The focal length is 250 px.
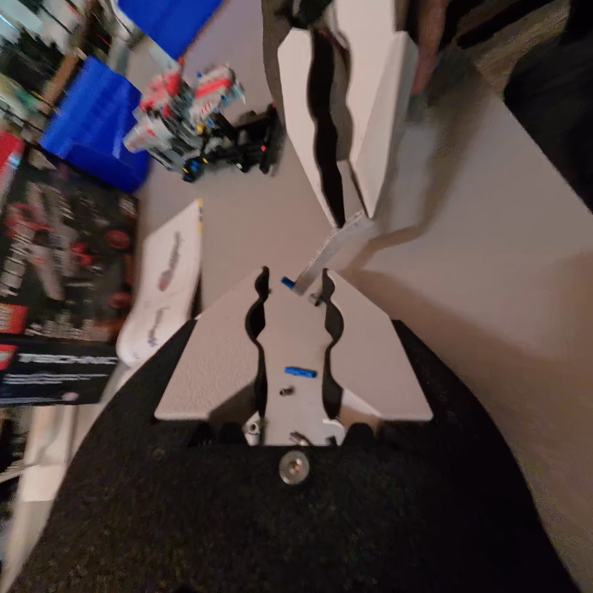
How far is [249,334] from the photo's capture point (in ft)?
0.29

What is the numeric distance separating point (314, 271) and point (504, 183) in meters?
0.12

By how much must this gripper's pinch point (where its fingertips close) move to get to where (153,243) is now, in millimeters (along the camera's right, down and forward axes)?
(-207, -62, 209)

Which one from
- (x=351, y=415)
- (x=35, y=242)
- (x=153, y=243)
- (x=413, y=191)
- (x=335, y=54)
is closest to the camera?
(x=351, y=415)

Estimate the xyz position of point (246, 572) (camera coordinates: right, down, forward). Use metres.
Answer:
(-0.008, 0.042, 0.038)

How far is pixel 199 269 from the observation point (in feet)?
0.92

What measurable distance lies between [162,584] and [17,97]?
509.7cm

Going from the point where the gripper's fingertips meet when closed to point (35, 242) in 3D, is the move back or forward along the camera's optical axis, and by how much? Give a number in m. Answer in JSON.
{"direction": "forward", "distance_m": 0.135}

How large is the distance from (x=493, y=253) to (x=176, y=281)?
30.1cm

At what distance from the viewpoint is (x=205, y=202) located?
1.024 feet

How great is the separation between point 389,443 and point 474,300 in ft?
0.36

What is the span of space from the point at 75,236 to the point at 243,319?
36.6 centimetres

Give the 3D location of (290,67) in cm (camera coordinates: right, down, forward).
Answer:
(-0.3, -12.0, 13.1)

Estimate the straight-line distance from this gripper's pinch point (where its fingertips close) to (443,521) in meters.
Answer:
0.12

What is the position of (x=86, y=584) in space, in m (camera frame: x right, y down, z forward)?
(-0.031, 0.043, 0.037)

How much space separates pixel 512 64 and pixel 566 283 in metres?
1.27

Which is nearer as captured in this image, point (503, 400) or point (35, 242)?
point (503, 400)

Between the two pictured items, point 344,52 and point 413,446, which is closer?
point 413,446

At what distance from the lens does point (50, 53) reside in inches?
86.50

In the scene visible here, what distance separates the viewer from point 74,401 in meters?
0.32

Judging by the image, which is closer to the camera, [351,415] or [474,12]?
[351,415]

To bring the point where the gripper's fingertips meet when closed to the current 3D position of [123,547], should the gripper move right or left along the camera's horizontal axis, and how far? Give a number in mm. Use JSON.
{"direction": "left", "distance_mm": 28}

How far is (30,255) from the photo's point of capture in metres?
0.28

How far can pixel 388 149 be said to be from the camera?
0.11 m

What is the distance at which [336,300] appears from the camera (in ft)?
0.35

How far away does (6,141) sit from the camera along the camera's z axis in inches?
59.11

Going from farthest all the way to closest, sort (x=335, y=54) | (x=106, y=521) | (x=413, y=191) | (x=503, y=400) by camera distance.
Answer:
(x=413, y=191), (x=335, y=54), (x=503, y=400), (x=106, y=521)
